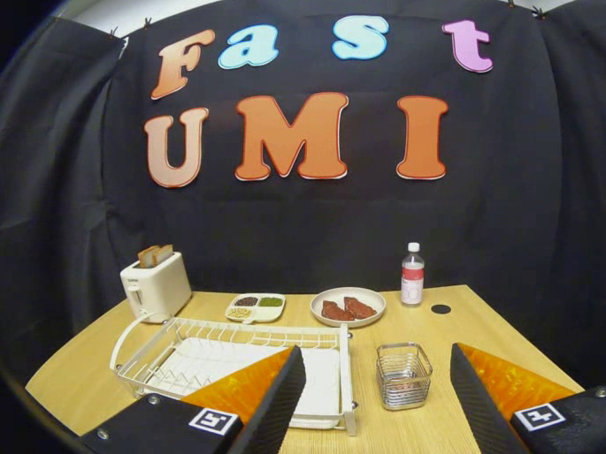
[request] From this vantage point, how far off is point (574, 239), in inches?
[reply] 24.2 in
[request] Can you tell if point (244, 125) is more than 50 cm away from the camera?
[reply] yes
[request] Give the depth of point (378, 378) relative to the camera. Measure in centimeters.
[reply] 39.6 cm
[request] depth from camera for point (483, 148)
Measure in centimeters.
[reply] 73.4 cm
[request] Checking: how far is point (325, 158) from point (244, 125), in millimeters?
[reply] 281 mm
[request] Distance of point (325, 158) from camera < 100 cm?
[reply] yes
